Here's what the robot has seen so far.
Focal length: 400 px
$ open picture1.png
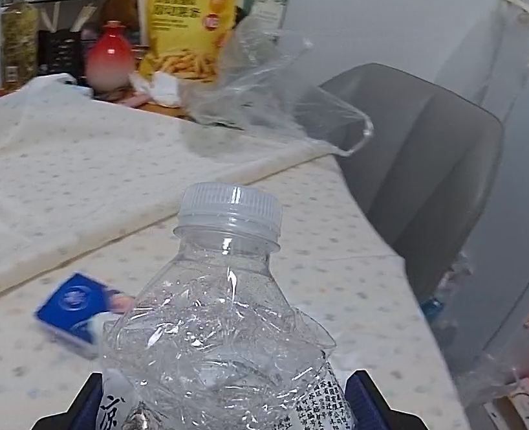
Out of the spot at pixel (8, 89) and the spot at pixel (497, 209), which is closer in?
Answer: the spot at pixel (8, 89)
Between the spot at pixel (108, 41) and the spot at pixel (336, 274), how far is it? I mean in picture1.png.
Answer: 65.2 cm
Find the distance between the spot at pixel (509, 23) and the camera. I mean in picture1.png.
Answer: 98.4 cm
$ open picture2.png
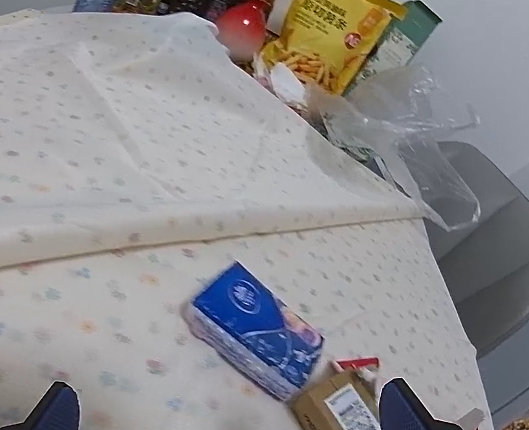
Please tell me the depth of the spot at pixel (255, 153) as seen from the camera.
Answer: 43.1 cm
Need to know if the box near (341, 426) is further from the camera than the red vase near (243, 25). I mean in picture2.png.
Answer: nope
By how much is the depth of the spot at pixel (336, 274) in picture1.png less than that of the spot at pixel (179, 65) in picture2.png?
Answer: 7.3 cm
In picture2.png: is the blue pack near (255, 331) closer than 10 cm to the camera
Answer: nope
